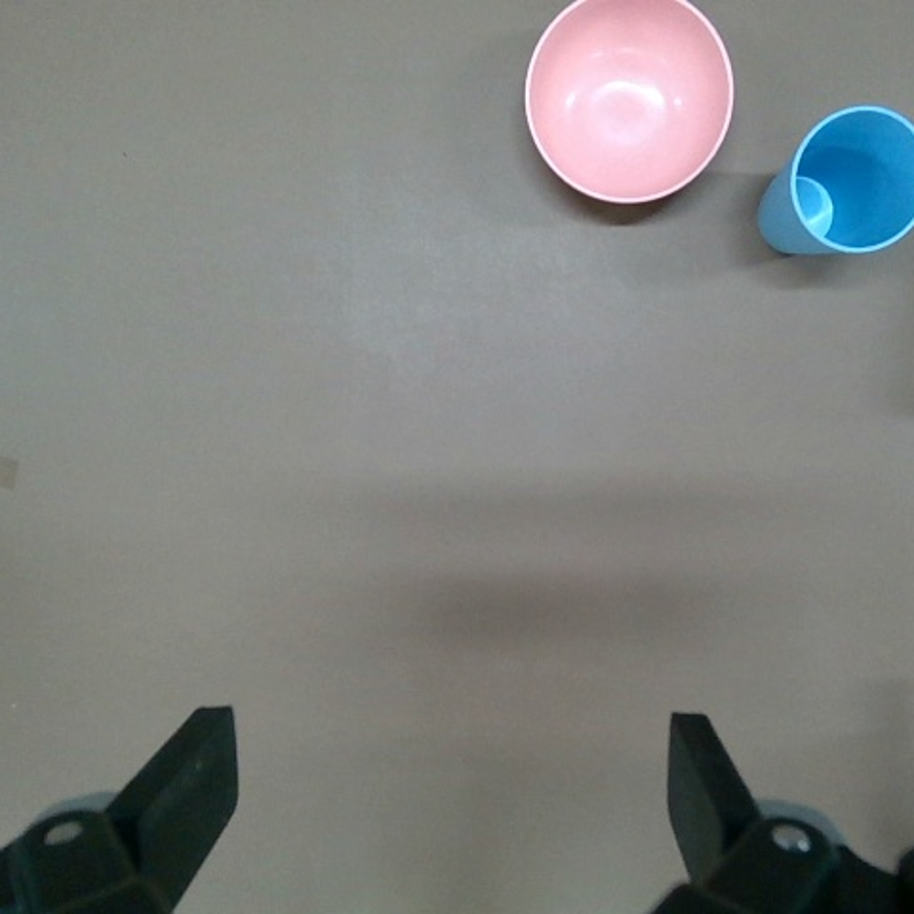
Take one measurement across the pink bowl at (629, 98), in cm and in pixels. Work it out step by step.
Actual size ~ 13.6 cm
Edges: (524, 101), (734, 101)
Size in pixels = 734 - 524 = 210 px
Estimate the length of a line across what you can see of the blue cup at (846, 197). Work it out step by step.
Actual size ~ 9.4 cm
Edges: (846, 109), (846, 254)
Size in pixels = 254 - 109 = 145 px
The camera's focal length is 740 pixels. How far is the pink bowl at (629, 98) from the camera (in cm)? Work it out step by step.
Distance from the camera = focal length * actual size / size in pixels = 740 * 13.6 / 210 = 47.9 cm
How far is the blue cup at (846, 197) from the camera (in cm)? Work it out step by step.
Distance from the camera = focal length * actual size / size in pixels = 740 * 9.4 / 145 = 48.0 cm
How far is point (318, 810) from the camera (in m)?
0.603
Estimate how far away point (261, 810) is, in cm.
60.3
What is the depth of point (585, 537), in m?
0.569
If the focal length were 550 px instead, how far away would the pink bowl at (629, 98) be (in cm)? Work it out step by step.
Distance from the camera = focal length * actual size / size in pixels = 550 * 13.6 / 210 = 35.6 cm
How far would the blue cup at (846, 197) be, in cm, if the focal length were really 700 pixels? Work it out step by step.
Distance from the camera = focal length * actual size / size in pixels = 700 * 9.4 / 145 = 45.4 cm
